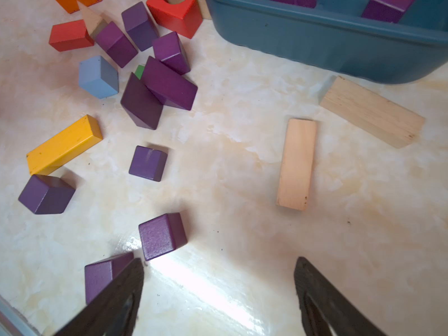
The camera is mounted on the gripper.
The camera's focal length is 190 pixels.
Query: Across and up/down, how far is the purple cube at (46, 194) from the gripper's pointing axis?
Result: left by 17.7 cm, down by 2.7 cm
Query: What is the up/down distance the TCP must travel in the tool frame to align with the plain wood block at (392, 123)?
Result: up by 4.4 cm
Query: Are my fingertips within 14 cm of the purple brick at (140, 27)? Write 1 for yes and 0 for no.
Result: 0
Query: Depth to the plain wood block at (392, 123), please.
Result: roughly 15.8 cm
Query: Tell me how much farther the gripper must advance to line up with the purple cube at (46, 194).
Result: roughly 9.5 cm
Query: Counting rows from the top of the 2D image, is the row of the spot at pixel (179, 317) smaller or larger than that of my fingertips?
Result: larger
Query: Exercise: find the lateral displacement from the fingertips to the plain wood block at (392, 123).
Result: right by 14.6 cm
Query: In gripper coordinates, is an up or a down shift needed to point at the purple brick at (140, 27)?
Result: up
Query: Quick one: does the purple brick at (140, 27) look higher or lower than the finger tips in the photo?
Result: higher
